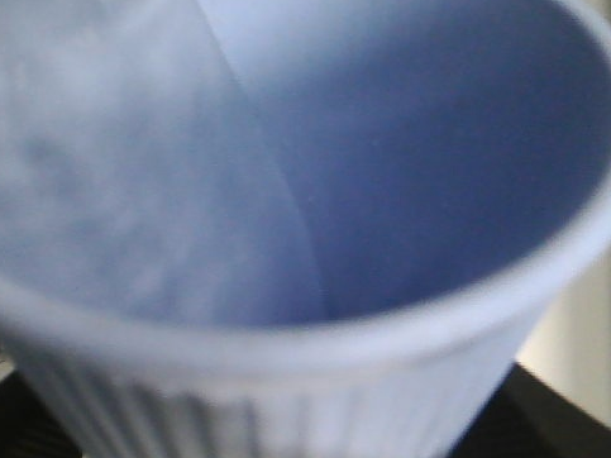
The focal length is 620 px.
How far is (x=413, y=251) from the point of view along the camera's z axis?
0.118 m

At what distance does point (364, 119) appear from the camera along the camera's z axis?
0.369ft

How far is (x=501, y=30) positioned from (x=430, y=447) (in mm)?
56

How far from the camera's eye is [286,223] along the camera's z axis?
0.444 ft

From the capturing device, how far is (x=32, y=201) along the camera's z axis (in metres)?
0.093

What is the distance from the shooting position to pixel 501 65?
0.288 ft

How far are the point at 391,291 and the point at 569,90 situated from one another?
6.3 centimetres

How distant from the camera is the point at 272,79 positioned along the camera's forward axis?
11.3 cm

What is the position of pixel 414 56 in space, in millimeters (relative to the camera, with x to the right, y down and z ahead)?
(18, -28, 100)

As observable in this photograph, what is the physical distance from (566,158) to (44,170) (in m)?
0.075

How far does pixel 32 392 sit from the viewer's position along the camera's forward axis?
86 mm

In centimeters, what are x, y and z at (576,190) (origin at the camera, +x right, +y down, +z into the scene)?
(2.9, -0.4, 6.8)

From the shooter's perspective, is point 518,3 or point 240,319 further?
point 240,319

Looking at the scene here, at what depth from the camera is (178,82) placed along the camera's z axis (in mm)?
110

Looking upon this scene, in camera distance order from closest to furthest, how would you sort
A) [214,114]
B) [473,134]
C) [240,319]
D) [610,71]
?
[610,71]
[473,134]
[214,114]
[240,319]

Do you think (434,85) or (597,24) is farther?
(434,85)

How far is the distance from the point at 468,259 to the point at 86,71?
6.9 centimetres

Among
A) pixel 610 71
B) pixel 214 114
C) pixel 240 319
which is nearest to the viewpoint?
pixel 610 71

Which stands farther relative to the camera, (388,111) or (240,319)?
(240,319)

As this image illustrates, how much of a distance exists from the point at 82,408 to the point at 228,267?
0.244 feet

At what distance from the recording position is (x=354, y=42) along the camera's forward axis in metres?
0.105

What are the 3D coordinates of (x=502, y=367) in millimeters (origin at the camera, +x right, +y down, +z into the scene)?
(21, 15, 68)
